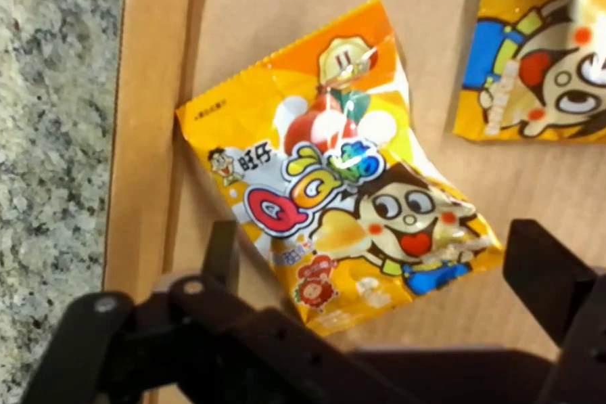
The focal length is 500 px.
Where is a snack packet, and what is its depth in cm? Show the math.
Position in the image: (334, 176)
Edge pixels: (273, 54), (398, 306)
Apparent span = √((398 − 273)² + (306 − 54)²) = 281 px
True span ≈ 11.5 cm
Distance = focal length × true span ÷ apparent span = 500 × 11.5 ÷ 281 = 20.5 cm
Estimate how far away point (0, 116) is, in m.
0.22
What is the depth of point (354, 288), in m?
0.21
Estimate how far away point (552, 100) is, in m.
0.17
